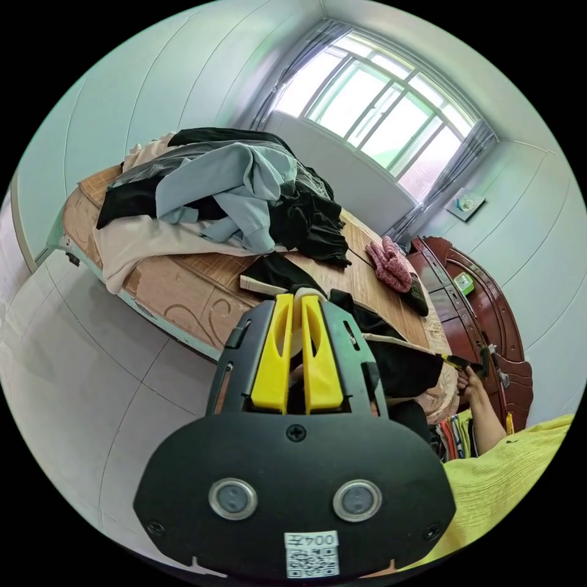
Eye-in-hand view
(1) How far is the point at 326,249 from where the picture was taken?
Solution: approximately 75.7 cm
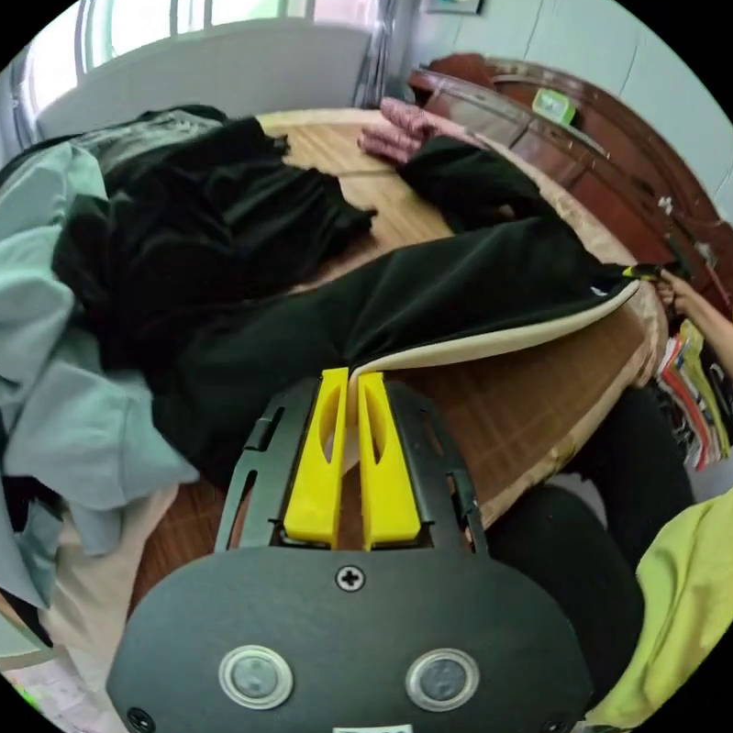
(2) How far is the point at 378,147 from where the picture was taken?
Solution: approximately 60.0 cm
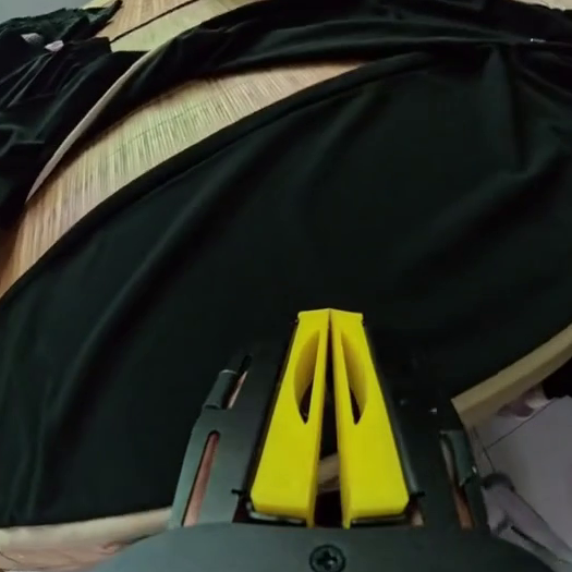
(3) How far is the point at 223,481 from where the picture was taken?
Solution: approximately 6.2 cm
